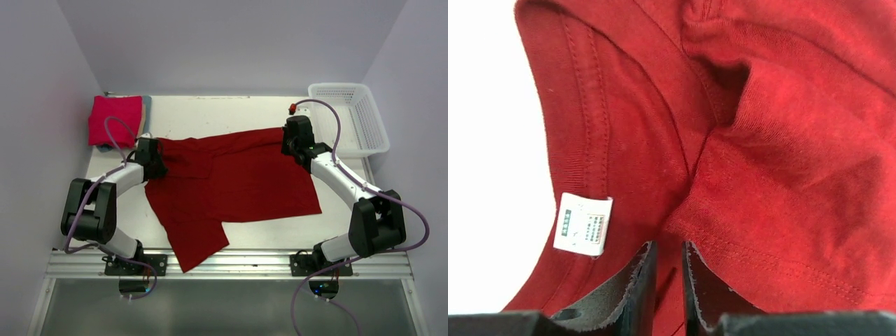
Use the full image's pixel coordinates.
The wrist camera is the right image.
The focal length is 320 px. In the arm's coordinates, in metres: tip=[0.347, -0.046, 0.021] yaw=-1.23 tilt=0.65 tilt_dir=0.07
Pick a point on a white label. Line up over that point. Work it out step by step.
White label: at (582, 224)
Where the gripper would land: (668, 243)
Error right in the image ~ -0.039 m
Error up in the image ~ 0.011 m
Image right, in the arm's axes = (cos(yaw), sin(yaw)) = (cos(-1.23), sin(-1.23)) = (0.334, -0.942)
Image up, in the arm's axes = (-sin(yaw), cos(yaw)) = (0.942, 0.334)
Move = error right * image right + error up * image up = -0.039 * (0.334, -0.942) + 0.011 * (0.942, 0.334) = (-0.003, 0.040) m
Target = tip + move = (0.347, -0.046) + (-0.003, 0.040) = (0.344, -0.006) m
Length of the move = sqrt((-0.003)**2 + 0.040**2) = 0.040 m
Lined up already (within 0.02 m)? 0.040 >= 0.02, so no
